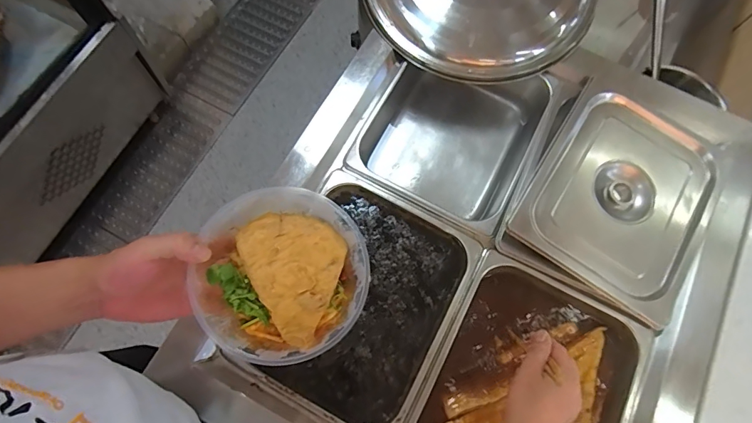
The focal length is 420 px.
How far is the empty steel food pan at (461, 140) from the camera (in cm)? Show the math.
Edges: (541, 75), (466, 227)
Real span ≈ 29.4 cm
Apparent span = √((541 - 466)² + (227 - 75)²) = 169 px
Distance from the camera = focal length × real span / apparent span = 420 × 29.4 / 169 = 73.1 cm
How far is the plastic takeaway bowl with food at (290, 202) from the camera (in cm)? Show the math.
Edges: (187, 276), (369, 276)
Real span ≈ 17.8 cm
Apparent span = 369 - 187 = 182 px
Distance from the camera = focal length × real span / apparent span = 420 × 17.8 / 182 = 41.1 cm
